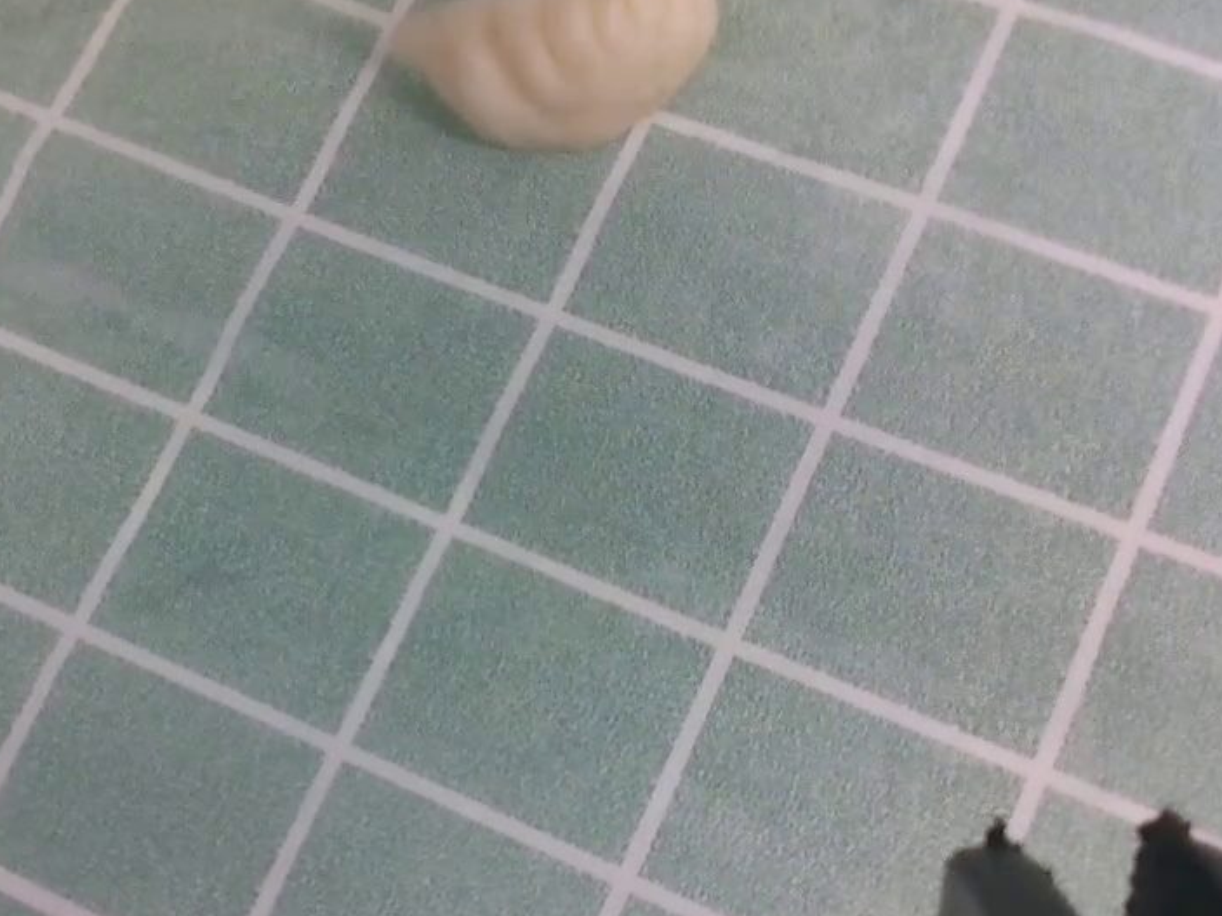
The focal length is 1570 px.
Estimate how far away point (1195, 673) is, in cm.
24.4
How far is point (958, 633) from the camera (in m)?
0.249
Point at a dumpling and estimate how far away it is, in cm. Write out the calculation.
Location: (553, 56)
Edge pixels: (443, 102), (717, 2)
Size in pixels = sqrt((717 - 443)**2 + (102 - 2)**2) = 292 px
Real size ~ 4.9 cm
Distance = focal length * real size / size in pixels = 1570 * 4.9 / 292 = 26.3 cm
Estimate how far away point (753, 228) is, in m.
0.272
